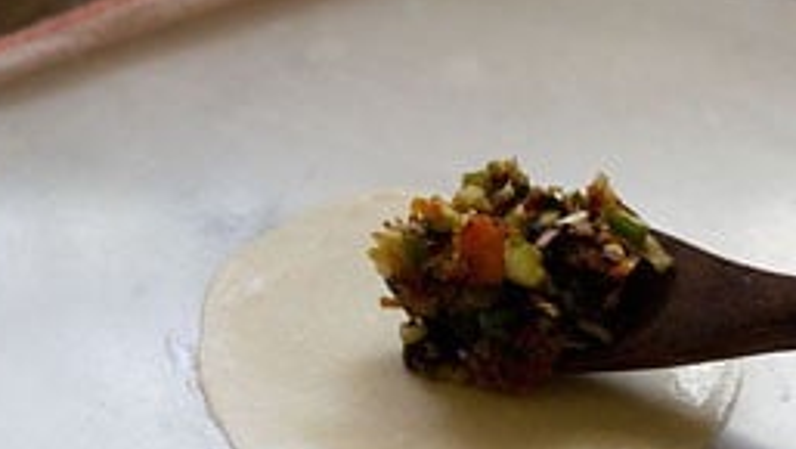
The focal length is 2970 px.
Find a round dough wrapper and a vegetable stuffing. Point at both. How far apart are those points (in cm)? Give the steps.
Round dough wrapper: at (422, 428), depth ≈ 52.5 cm
Vegetable stuffing: at (509, 274), depth ≈ 52.0 cm
Offset in the image plane ≈ 3.1 cm
Depth offset = 52.5 - 52.0 = 0.5 cm
Total distance = √(offset in the image plane² + depth offset²) = √(3.1² + 0.5²) = 3.1 cm
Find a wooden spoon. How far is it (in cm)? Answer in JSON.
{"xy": [754, 314], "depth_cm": 52.0}
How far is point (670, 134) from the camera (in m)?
0.610
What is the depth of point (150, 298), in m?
0.556
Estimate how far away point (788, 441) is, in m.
0.528
